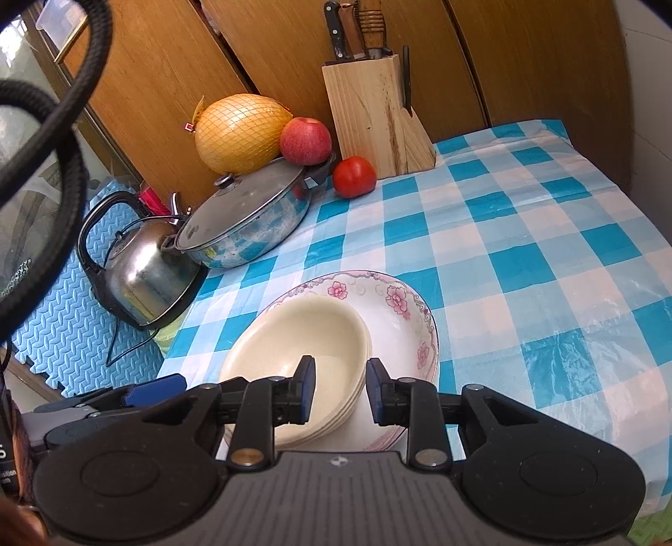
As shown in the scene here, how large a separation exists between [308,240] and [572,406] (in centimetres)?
40.1

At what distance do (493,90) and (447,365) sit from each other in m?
0.505

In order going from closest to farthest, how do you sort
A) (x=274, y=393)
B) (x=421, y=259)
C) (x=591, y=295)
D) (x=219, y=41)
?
(x=274, y=393)
(x=591, y=295)
(x=421, y=259)
(x=219, y=41)

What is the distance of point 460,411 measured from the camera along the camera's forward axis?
0.287ft

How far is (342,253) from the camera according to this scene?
0.406 m

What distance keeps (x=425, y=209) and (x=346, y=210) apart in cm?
13.4

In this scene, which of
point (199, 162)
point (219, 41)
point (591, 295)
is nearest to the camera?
point (591, 295)

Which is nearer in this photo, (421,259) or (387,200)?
(421,259)

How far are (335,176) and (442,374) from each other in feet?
1.193

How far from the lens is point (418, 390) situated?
91 mm

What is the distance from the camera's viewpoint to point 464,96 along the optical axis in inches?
17.92

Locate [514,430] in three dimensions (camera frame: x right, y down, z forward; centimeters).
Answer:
(4.1, 3.3, 6.0)

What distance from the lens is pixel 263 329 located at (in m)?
0.225

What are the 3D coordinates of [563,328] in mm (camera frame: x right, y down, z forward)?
(183, 29, 206)

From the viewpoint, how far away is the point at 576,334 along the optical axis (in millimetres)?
196

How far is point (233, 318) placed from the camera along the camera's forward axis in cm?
41.0

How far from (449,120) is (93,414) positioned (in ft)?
2.097

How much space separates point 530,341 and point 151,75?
2.544 feet

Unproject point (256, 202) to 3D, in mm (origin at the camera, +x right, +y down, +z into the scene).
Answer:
(-118, -130, 428)

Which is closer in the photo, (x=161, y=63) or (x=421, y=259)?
(x=421, y=259)

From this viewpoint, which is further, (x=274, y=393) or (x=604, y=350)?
(x=604, y=350)

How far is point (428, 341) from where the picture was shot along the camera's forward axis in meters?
0.203

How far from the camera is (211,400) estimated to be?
0.083 metres
